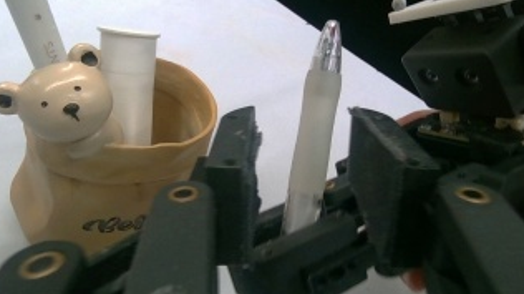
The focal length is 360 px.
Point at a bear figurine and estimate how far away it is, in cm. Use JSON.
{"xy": [60, 103], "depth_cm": 11.0}
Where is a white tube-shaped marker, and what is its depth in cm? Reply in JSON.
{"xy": [40, 34], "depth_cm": 12.7}
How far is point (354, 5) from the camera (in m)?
1.108
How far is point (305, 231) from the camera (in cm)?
11.1
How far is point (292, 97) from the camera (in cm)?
35.4
